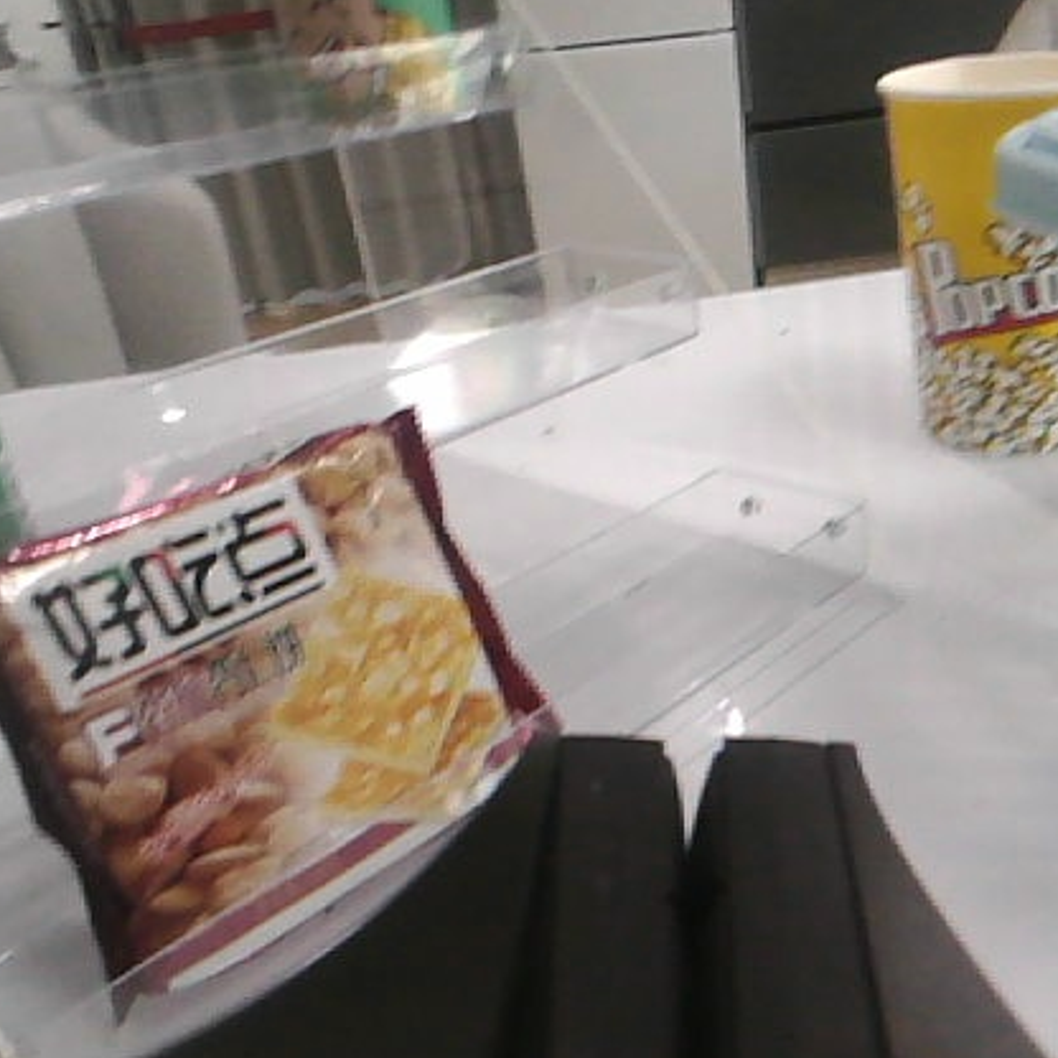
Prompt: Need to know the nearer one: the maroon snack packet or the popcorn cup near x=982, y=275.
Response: maroon snack packet

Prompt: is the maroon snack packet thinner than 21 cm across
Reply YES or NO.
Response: YES.

